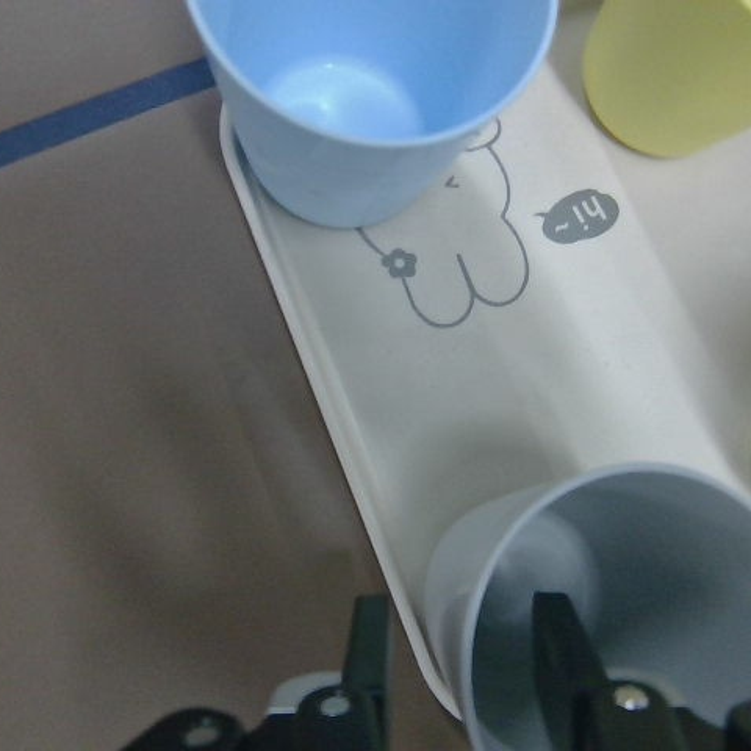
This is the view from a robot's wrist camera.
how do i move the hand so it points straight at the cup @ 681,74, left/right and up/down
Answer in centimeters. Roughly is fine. right 6 / up 13
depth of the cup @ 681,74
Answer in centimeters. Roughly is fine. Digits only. 19
